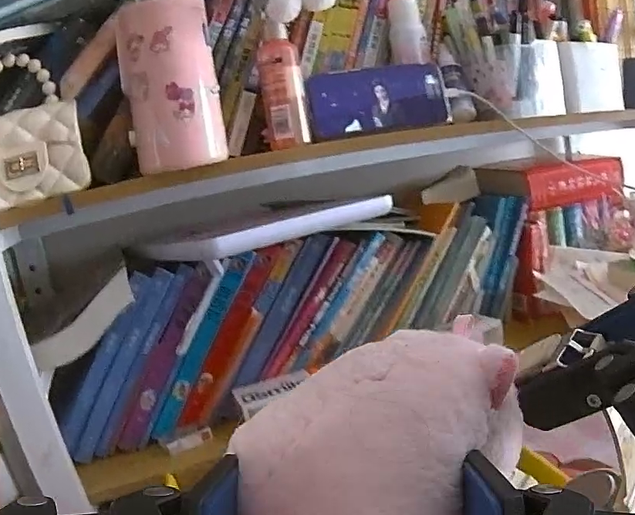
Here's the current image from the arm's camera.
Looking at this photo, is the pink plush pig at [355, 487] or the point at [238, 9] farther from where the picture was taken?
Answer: point at [238, 9]
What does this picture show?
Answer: A gripper holds a pink plush toy in front of cluttered shelves filled with books, with a phone, bottles, a cream quilted bag and pen holders on the upper shelf.
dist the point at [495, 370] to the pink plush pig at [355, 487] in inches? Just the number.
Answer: 2.2
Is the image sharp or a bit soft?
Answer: It's a bit soft and grainy, with little fine detail.
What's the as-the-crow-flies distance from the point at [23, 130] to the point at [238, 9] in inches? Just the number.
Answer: 10.6
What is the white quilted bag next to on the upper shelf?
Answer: It is next to a pink cup-like container with small pictures on it.
